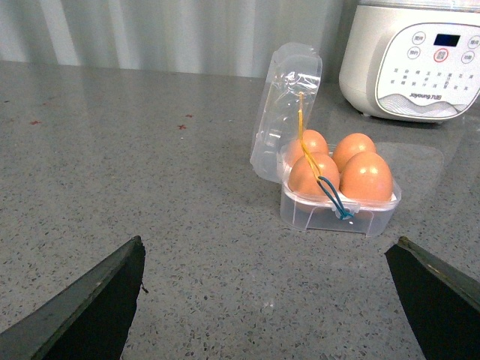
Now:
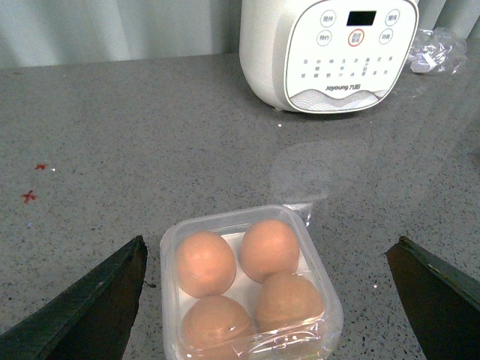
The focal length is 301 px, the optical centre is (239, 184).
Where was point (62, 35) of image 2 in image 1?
[209, 53]
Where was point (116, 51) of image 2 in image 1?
[242, 68]
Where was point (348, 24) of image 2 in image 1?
[435, 44]
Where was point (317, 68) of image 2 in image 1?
[405, 77]
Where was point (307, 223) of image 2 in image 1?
hidden
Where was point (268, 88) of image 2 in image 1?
[360, 92]
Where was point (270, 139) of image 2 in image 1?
[356, 129]
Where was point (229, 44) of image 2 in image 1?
[329, 75]
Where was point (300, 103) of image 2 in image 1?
[386, 104]
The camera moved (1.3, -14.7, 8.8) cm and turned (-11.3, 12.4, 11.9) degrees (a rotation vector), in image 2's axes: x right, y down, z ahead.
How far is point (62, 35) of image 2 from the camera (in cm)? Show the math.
Match in image 1: (209, 53)
Lens distortion: small
Corrected for the turn = (209, 53) rotated by (11.3, -12.4, -11.9) degrees = (94, -18)
Parallax in y = -18 - 35 = -53 px
Pixels from centre = -18 - 184 = -202 px
Depth = (focal length * move down - pixels from centre * move ahead) / parallax = (301 * (-14.7) - (-202) * 8.8) / (-53) = (-4424.7 - (-1777.6)) / (-53) = -2647.1 / (-53) = 49.9 cm
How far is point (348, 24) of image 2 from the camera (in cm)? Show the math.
Match in image 1: (435, 44)
Lens distortion: small
Corrected for the turn = (435, 44) rotated by (11.3, -12.4, -11.9) degrees = (333, -50)
Parallax in y = -50 - 24 = -74 px
Pixels from centre = -50 - 184 = -234 px
Depth = (focal length * move down - pixels from centre * move ahead) / parallax = (301 * (-14.7) - (-234) * 8.8) / (-74) = (-4424.7 - (-2059.2)) / (-74) = -2365.5 / (-74) = 32.0 cm
